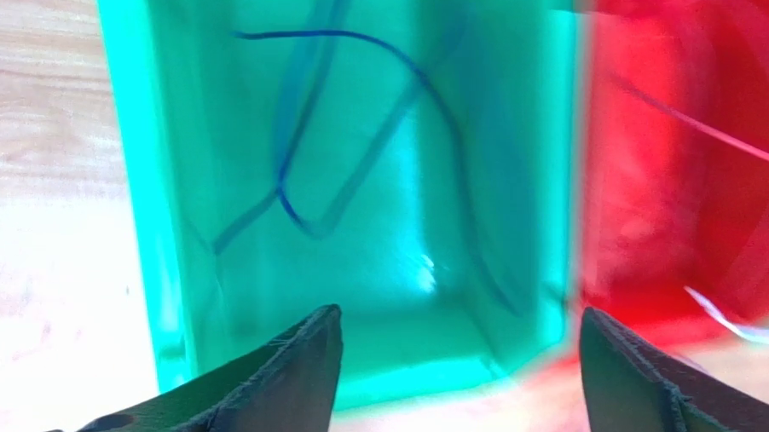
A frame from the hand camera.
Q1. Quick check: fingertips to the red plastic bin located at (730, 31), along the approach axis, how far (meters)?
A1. ~0.14m

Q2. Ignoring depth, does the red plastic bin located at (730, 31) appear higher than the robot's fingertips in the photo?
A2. yes

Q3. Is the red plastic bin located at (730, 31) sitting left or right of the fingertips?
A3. right

